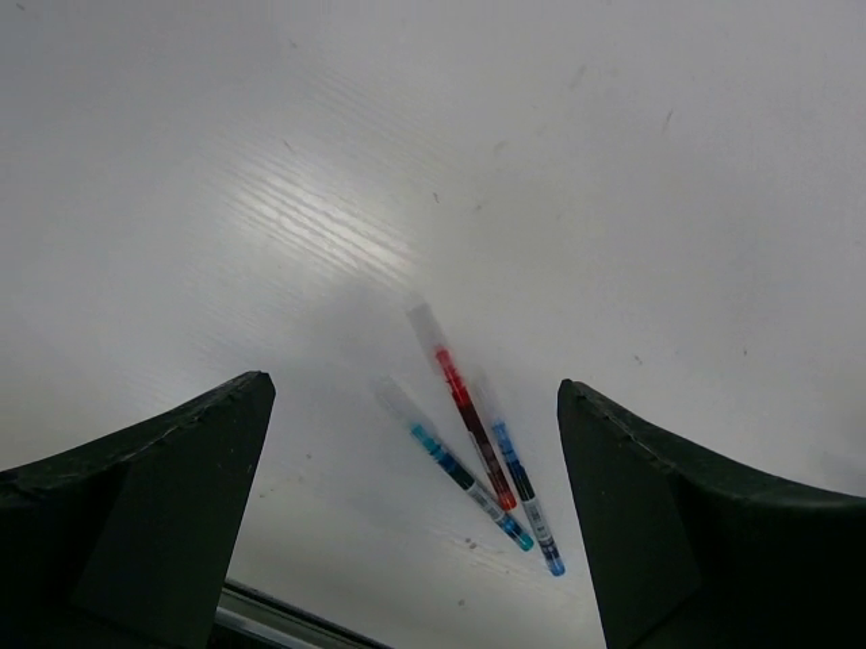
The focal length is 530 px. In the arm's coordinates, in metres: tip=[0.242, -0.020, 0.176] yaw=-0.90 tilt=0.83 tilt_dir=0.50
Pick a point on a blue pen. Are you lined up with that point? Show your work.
Blue pen: pixel (489, 404)
Going straight down, the gripper lands at: (374, 337)
Gap right in the picture ≈ 0.071 m
Gap up in the picture ≈ -0.042 m
Picture right, in the arm's axes = (cos(yaw), sin(yaw)) = (cos(-0.90), sin(-0.90)) = (0.622, -0.783)
Picture up, in the arm's axes = (-sin(yaw), cos(yaw)) = (0.783, 0.622)
Move = gap right × picture right + gap up × picture up = 0.071 × (0.622, -0.783) + (-0.042) × (0.783, 0.622) = (0.011, -0.082) m
New position = tip + move = (0.242, -0.020) + (0.011, -0.082) = (0.253, -0.102) m
Length of the move = √(0.011² + (-0.082)²) = 0.083 m
Lined up (within 0.02 m)? 0.083 ≥ 0.02, so no
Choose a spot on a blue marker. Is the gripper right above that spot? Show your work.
Blue marker: pixel (393, 398)
Going straight down, the gripper lands at: (374, 337)
Gap right in the picture ≈ 0.012 m
Gap up in the picture ≈ -0.036 m
Picture right, in the arm's axes = (cos(yaw), sin(yaw)) = (cos(-0.90), sin(-0.90)) = (0.622, -0.783)
Picture up, in the arm's axes = (-sin(yaw), cos(yaw)) = (0.783, 0.622)
Move = gap right × picture right + gap up × picture up = 0.012 × (0.622, -0.783) + (-0.036) × (0.783, 0.622) = (-0.021, -0.032) m
New position = tip + move = (0.242, -0.020) + (-0.021, -0.032) = (0.221, -0.052) m
Length of the move = √((-0.021)² + (-0.032)²) = 0.038 m
Lined up (within 0.02 m)? 0.038 ≥ 0.02, so no
